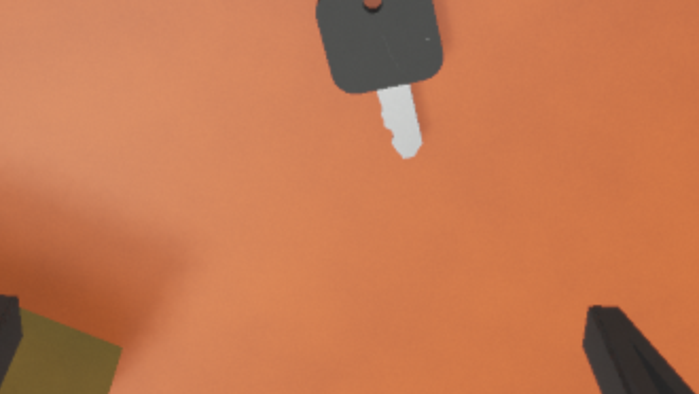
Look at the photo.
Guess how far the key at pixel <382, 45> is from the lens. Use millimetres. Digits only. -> 221
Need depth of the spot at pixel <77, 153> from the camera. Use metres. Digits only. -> 0.239
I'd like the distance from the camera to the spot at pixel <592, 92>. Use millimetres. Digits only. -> 230
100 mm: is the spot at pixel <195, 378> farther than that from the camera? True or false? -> true
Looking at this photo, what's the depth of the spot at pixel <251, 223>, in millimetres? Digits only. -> 249
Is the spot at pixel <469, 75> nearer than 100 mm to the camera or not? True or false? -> false
